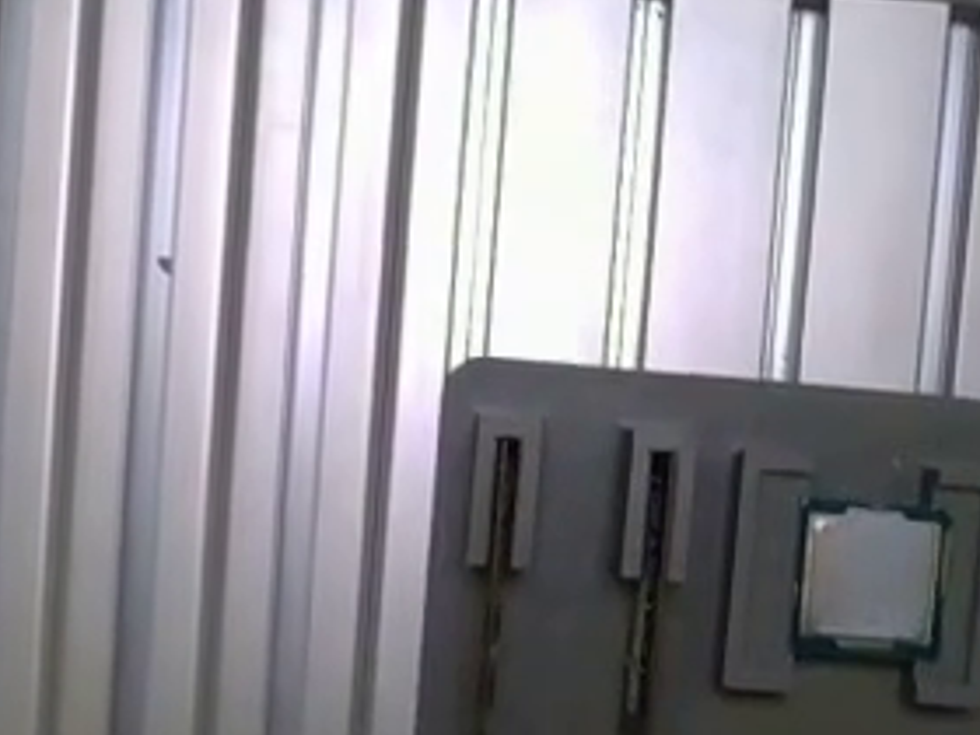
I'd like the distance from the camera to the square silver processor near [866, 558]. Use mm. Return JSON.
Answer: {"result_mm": 329}
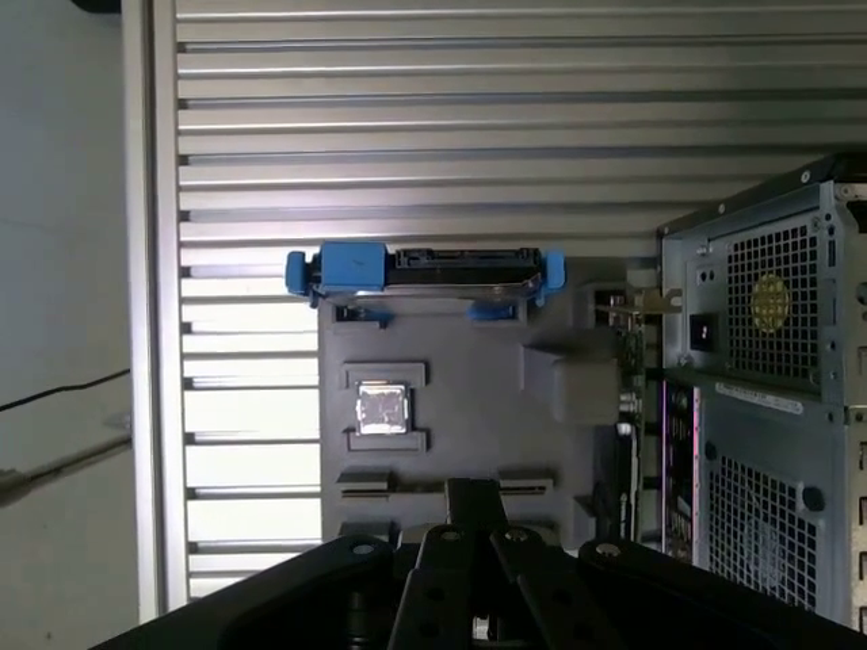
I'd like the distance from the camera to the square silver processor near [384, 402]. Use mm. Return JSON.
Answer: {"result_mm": 360}
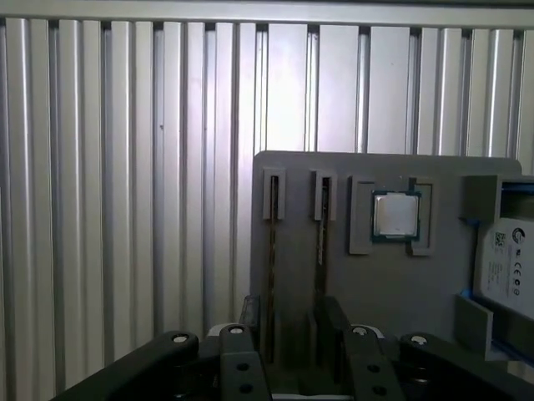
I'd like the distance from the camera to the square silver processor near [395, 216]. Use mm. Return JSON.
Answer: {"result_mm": 237}
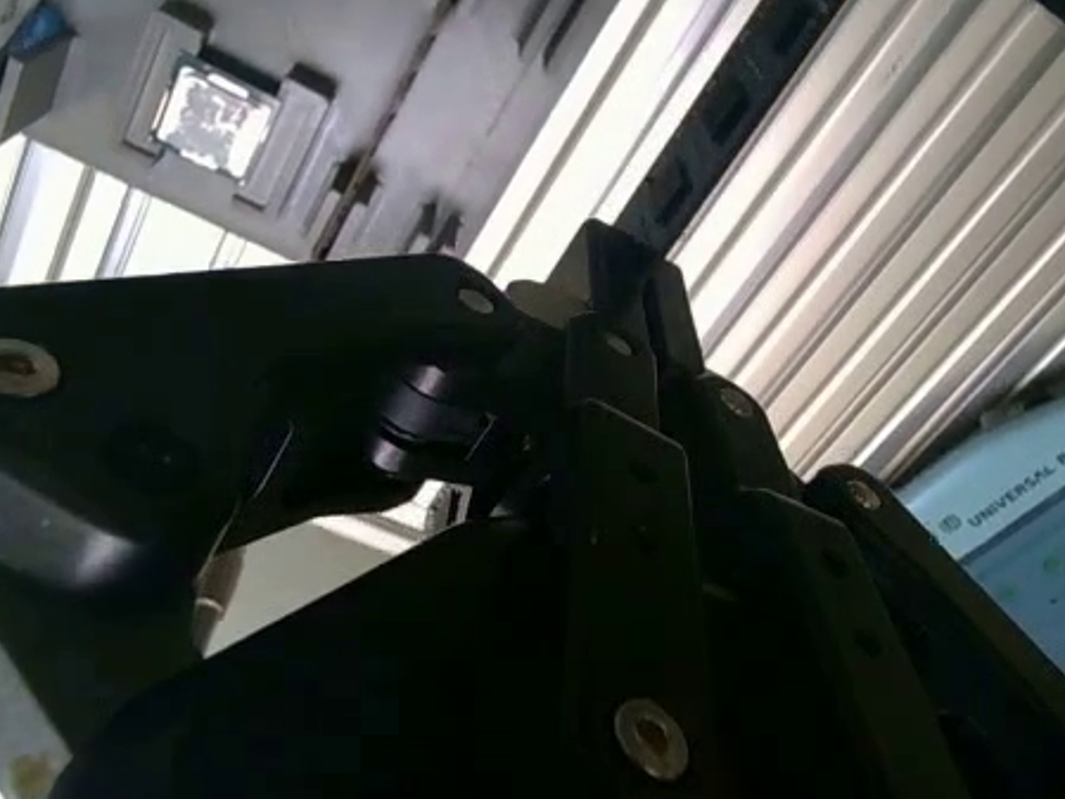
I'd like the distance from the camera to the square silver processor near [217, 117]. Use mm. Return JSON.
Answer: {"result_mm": 333}
